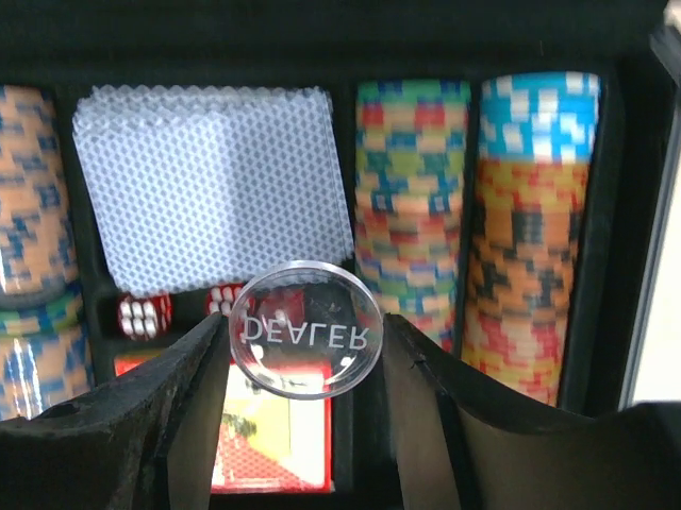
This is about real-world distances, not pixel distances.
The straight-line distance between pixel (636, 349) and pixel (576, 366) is 0.9 inches.
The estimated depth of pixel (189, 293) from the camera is 7.5 inches.
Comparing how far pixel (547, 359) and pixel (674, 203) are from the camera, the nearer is pixel (547, 359).
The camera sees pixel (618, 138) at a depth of 6.4 inches.
